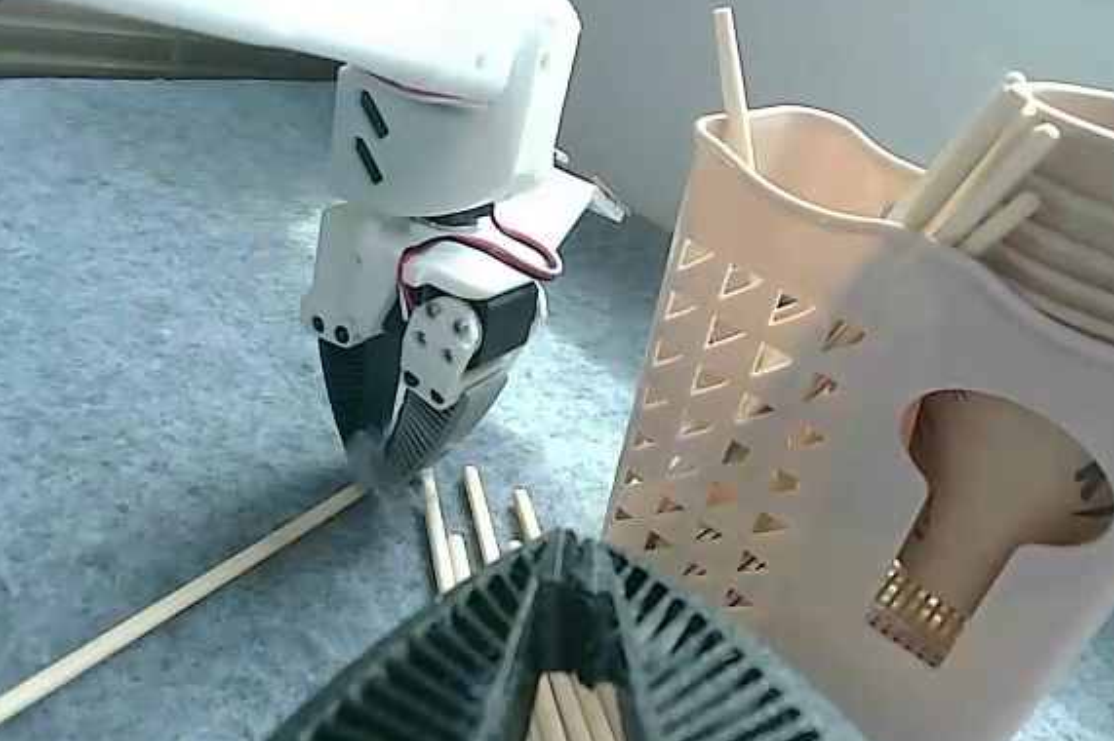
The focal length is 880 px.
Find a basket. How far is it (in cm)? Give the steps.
Location: (808, 428)
Edge pixels: (658, 309), (1112, 610)
Span in pixels = sqrt((1112 - 658)^2 + (610 - 309)^2) = 545 px
True span: about 13.4 cm
Distance = focal length * true span / span in pixels = 880 * 13.4 / 545 = 21.6 cm
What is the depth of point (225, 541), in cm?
28.1
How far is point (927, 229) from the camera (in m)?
0.194
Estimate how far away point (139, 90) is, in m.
0.592
